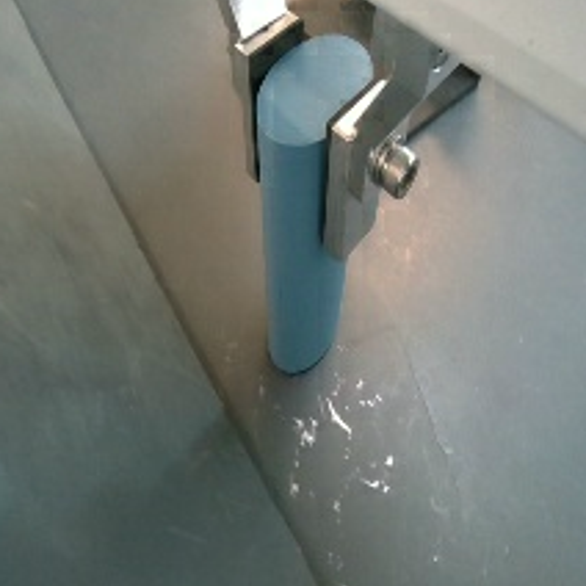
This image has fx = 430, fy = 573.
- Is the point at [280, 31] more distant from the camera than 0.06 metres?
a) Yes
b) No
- a)
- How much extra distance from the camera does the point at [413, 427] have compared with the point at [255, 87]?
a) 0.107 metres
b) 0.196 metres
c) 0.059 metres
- c)
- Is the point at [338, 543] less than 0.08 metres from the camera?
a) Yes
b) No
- b)
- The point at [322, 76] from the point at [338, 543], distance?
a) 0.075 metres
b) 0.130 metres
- b)
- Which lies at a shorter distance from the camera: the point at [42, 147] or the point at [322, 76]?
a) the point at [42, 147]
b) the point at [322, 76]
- b)
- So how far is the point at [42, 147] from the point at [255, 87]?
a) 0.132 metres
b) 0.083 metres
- a)
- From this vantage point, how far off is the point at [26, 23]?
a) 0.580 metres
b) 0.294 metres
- b)
